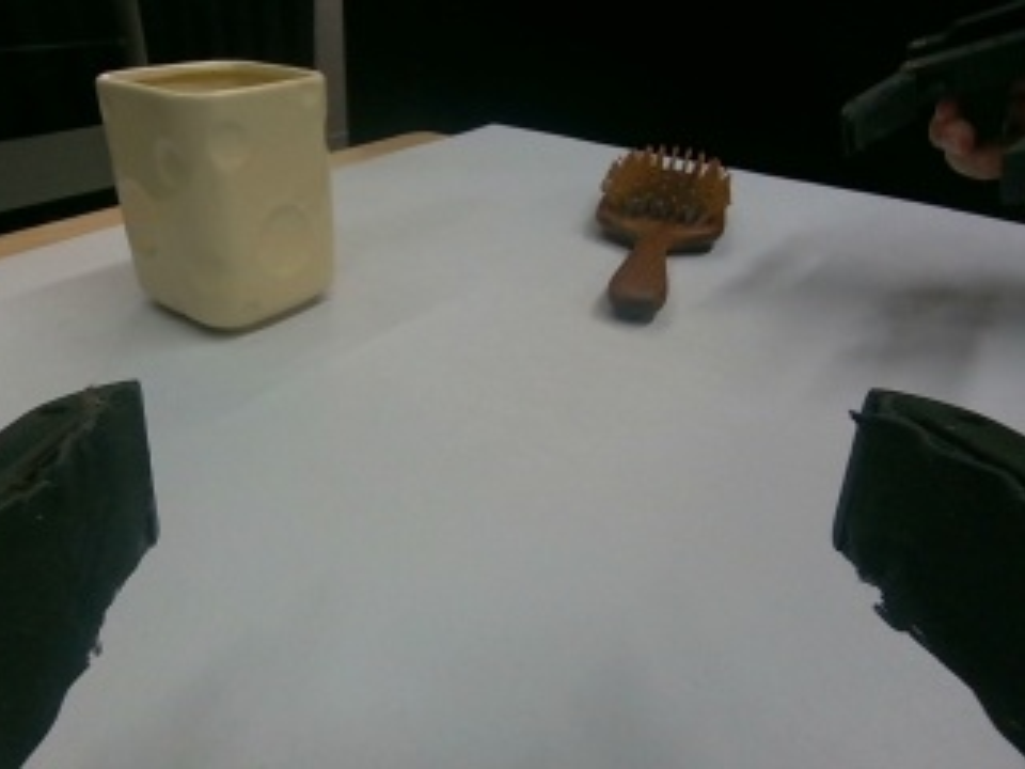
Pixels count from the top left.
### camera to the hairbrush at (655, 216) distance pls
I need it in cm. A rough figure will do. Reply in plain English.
The depth is 44 cm.

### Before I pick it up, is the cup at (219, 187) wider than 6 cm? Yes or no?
yes

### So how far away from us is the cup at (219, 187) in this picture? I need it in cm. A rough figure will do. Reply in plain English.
Its depth is about 29 cm.

